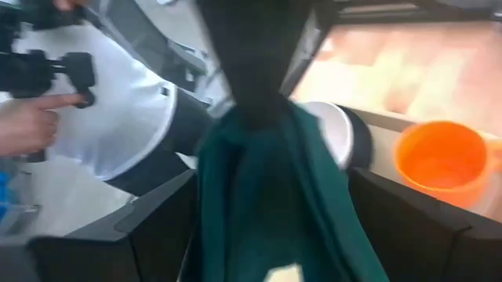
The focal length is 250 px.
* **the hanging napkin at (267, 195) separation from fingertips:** 0.6 cm.
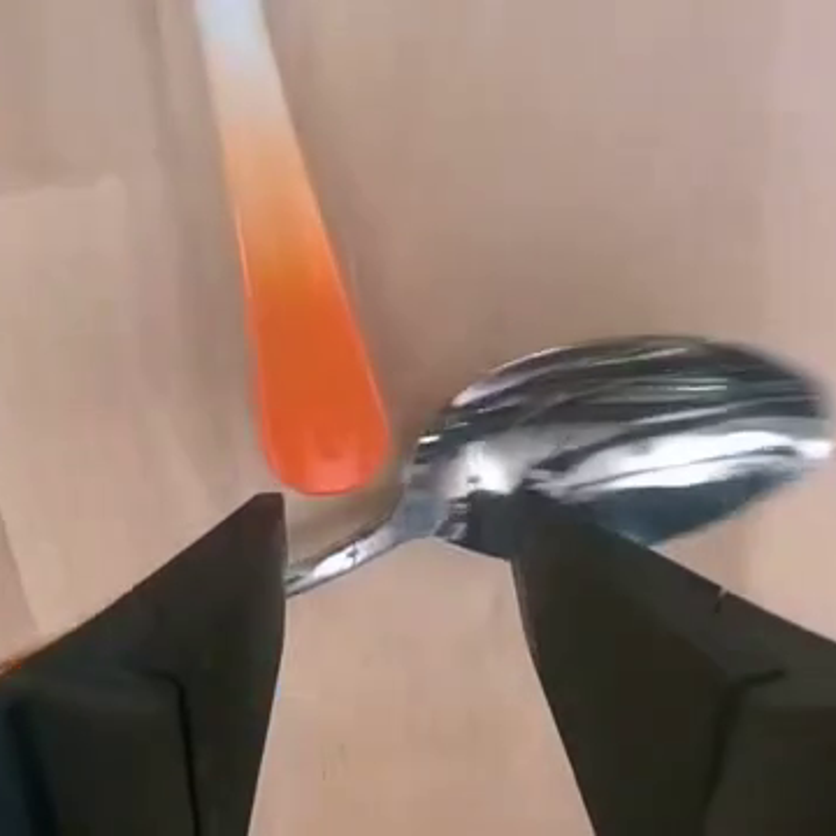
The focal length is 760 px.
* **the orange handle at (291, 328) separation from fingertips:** 4.0 cm.
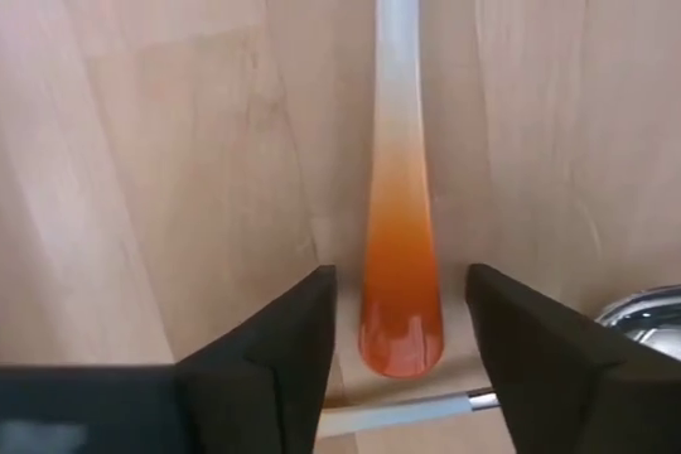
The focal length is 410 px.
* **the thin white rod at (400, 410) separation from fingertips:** 2.9 cm.
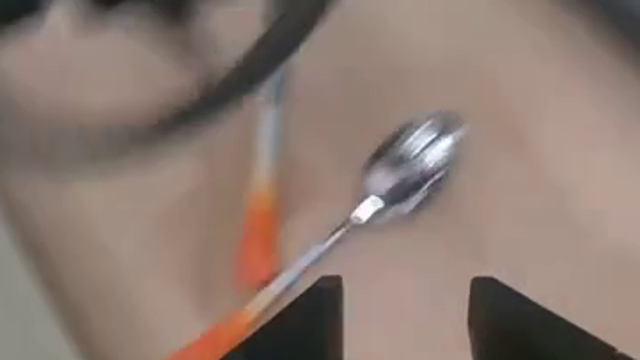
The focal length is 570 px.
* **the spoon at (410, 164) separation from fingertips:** 20.6 cm.
